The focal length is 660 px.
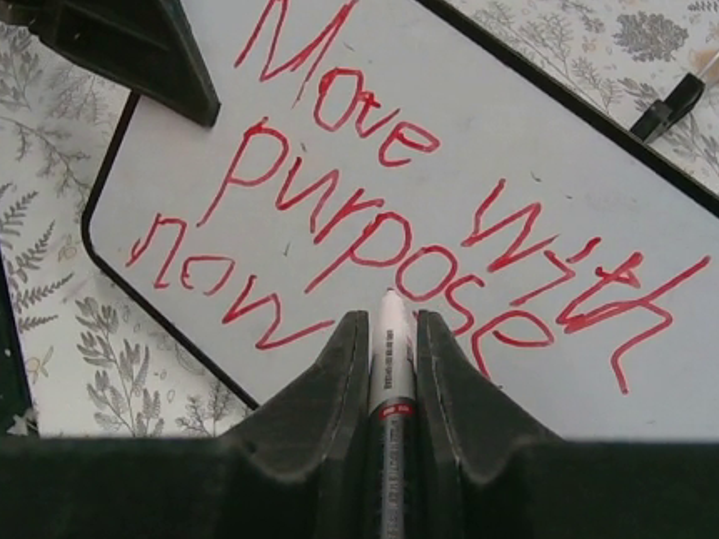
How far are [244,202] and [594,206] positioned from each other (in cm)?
15.4

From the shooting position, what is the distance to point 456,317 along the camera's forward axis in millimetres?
269

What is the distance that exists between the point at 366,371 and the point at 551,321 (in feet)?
0.50

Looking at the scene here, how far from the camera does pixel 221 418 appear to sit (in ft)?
1.18

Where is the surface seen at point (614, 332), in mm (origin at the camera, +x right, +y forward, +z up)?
(95, 239, -24)

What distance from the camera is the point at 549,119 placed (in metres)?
0.23

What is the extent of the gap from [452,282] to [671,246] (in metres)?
0.08

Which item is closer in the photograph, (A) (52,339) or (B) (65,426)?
(B) (65,426)

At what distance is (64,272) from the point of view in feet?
1.33

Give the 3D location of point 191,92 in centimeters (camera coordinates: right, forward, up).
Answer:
(-7.4, 29.2, 7.8)

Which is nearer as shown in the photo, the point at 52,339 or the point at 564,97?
the point at 564,97

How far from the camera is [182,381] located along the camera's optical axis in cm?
37.0

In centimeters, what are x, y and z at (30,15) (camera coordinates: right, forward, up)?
(-14.5, 29.2, 11.2)

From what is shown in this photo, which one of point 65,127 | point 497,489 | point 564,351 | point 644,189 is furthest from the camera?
point 65,127

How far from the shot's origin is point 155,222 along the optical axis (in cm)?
33.0

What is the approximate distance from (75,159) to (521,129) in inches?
12.94

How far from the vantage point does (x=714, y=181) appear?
1.405ft

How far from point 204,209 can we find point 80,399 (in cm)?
13.6

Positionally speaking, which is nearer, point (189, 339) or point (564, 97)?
point (564, 97)

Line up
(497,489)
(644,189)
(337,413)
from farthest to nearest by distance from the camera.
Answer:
1. (644,189)
2. (337,413)
3. (497,489)

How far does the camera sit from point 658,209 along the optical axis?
223 mm

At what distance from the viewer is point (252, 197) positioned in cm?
29.9

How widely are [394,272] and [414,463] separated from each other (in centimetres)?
18.2
